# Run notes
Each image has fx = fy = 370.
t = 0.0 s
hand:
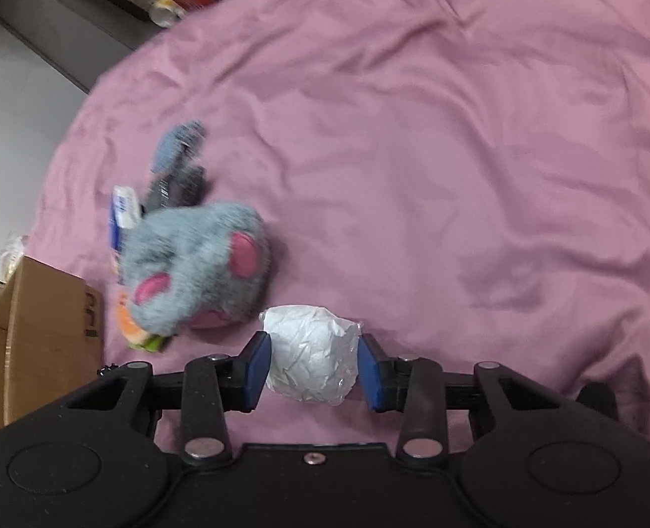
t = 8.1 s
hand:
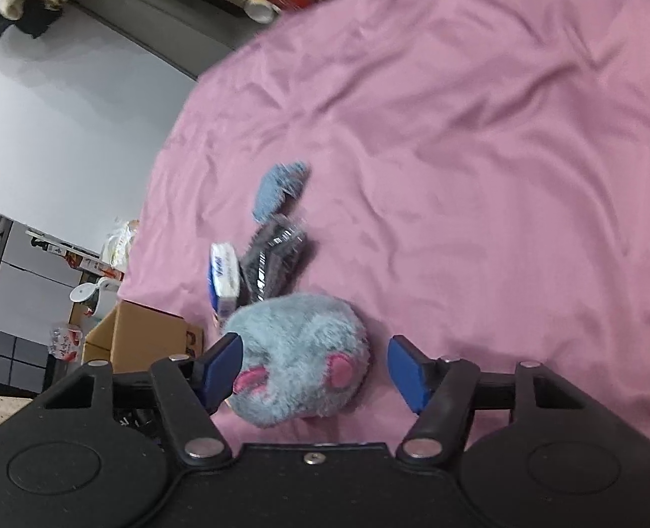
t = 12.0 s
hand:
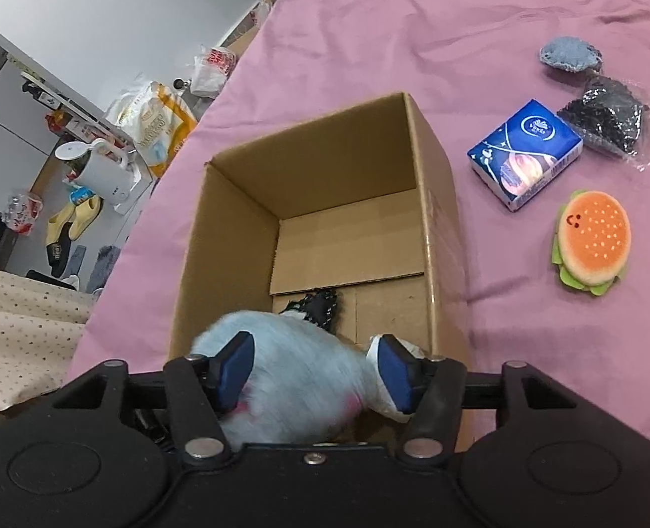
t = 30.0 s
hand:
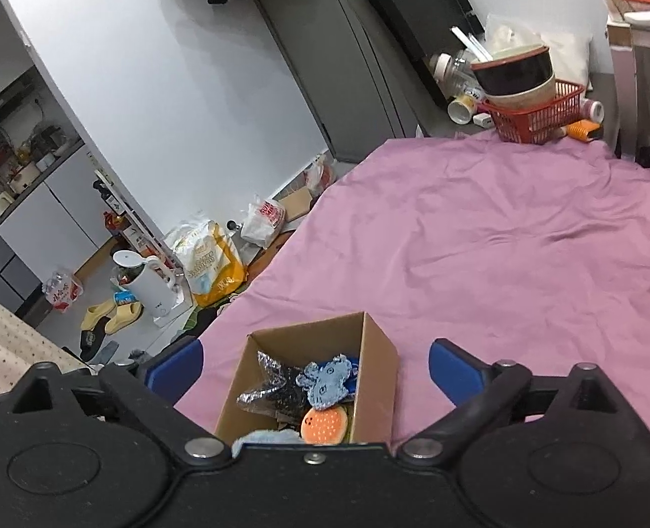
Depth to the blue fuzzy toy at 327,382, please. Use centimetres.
38.4 centimetres

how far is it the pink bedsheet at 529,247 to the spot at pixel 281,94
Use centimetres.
144.9 centimetres

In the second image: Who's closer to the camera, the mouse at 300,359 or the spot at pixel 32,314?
the mouse at 300,359

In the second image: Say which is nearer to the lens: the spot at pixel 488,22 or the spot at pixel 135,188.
the spot at pixel 488,22

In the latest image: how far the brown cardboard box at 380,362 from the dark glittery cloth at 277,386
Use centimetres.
12.1 centimetres

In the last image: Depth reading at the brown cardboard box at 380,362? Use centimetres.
35.2 centimetres

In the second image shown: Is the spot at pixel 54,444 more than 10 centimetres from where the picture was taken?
no

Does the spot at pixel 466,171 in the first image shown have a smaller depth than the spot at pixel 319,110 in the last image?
yes

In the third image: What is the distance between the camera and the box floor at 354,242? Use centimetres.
27.8 centimetres

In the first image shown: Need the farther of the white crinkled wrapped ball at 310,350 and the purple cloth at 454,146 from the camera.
the purple cloth

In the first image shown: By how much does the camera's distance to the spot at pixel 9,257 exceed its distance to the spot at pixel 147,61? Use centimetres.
50.0 centimetres

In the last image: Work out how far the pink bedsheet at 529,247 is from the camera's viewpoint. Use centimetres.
43.8 centimetres

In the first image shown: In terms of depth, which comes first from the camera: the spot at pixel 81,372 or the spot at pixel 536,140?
the spot at pixel 536,140

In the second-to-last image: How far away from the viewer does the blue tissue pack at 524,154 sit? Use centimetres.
21.5 centimetres

